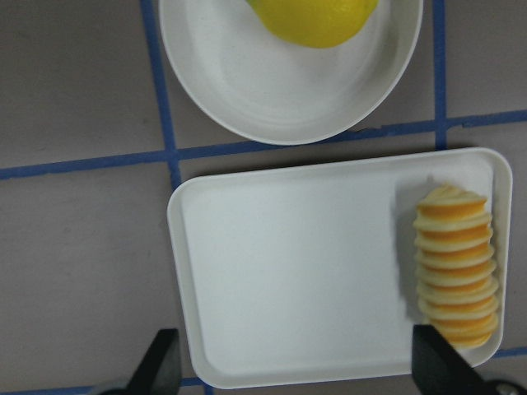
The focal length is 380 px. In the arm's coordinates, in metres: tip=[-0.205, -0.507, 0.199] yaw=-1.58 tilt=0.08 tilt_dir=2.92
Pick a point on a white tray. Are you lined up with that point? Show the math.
White tray: pixel (295, 267)
Going straight down, the gripper lands at: (282, 218)
Offset right in the picture ≈ 0.012 m
Offset up in the picture ≈ -0.048 m
Picture right, in the arm's axes = (cos(yaw), sin(yaw)) = (cos(-1.58), sin(-1.58)) = (-0.009, -1.000)
Picture up, in the arm's axes = (-sin(yaw), cos(yaw)) = (1.000, -0.009)
Move = offset right × picture right + offset up × picture up = 0.012 × (-0.009, -1.000) + (-0.048) × (1.000, -0.009) = (-0.048, -0.012) m
Goal = tip + move = (-0.205, -0.507) + (-0.048, -0.012) = (-0.253, -0.519) m
Length of the move = √((-0.048)² + (-0.012)²) = 0.049 m
Lined up (within 0.02 m)? 0.049 ≥ 0.02, so no
